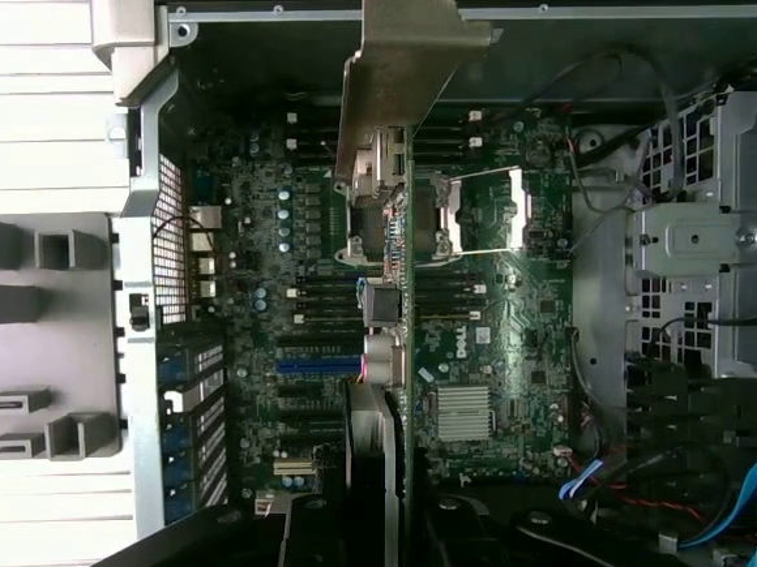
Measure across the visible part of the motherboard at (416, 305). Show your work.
Real size ≈ 29.5 cm
Edge pixels: (211, 323), (570, 292)
Size in the image = √((570 − 211)² + (323 − 292)²) = 360 px
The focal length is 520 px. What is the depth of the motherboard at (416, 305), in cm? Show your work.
Distance = focal length × real size ÷ size in the image = 520 × 29.5 ÷ 360 = 42.6 cm
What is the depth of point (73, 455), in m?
0.398
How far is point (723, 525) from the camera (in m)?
0.336
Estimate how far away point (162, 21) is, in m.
0.263
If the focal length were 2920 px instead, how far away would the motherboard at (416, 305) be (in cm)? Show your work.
Distance = focal length × real size ÷ size in the image = 2920 × 29.5 ÷ 360 = 239.3 cm
